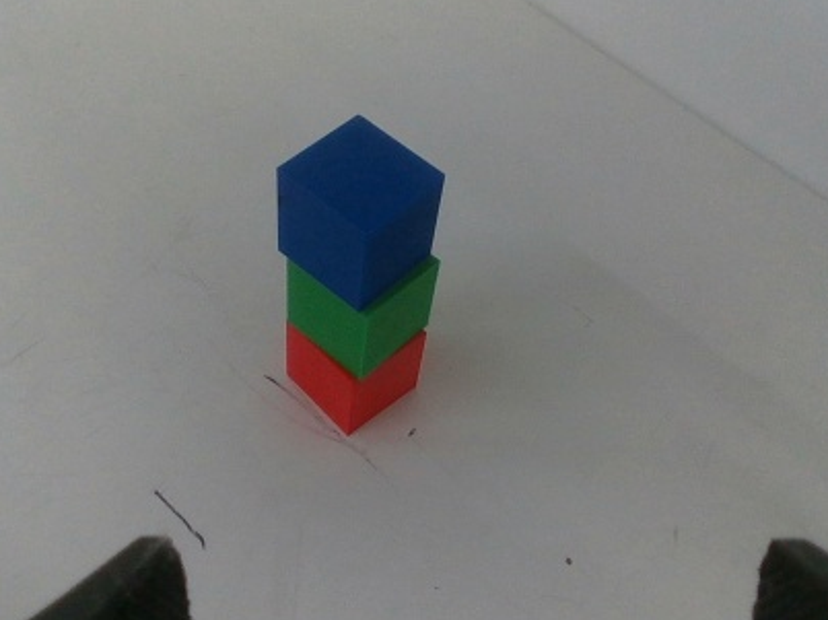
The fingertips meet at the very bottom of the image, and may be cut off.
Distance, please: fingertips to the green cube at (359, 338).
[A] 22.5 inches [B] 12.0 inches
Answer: B
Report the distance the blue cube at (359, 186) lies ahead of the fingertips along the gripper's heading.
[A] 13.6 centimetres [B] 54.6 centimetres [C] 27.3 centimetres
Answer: C
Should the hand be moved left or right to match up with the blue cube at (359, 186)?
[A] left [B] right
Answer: A
